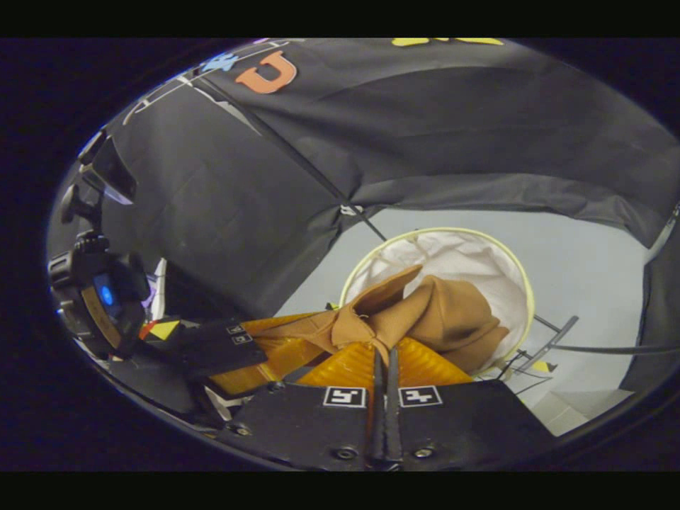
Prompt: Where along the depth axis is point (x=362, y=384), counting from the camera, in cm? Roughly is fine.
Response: ~8 cm

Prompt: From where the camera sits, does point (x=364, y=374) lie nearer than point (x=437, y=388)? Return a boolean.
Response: false

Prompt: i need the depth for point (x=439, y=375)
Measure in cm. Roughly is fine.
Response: ~8 cm

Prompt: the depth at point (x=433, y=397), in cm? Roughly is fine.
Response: ~6 cm

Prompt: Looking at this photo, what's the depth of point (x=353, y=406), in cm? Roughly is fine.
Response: ~6 cm

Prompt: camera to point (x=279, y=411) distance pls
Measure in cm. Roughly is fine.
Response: ~5 cm

